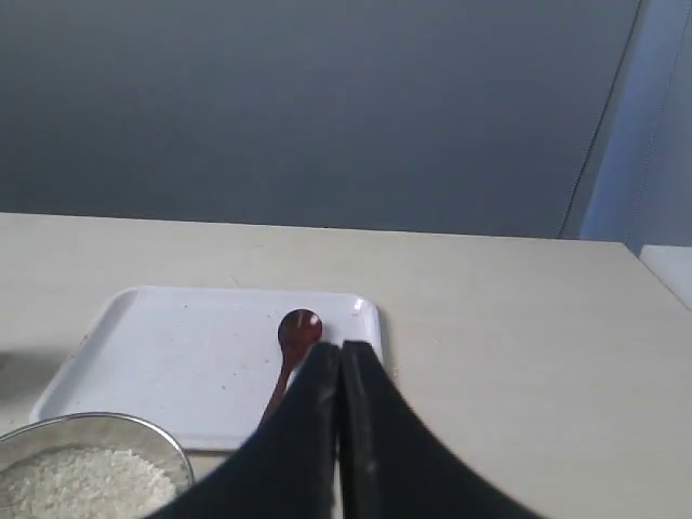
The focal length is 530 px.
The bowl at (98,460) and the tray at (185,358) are 15.0cm apart.
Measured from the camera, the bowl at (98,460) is 32.0cm away.
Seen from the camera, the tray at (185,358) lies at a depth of 46.7cm.
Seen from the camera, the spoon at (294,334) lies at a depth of 48.6cm.
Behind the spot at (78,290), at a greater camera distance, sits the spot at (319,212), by 35.1cm.
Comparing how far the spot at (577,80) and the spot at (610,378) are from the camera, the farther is the spot at (577,80).
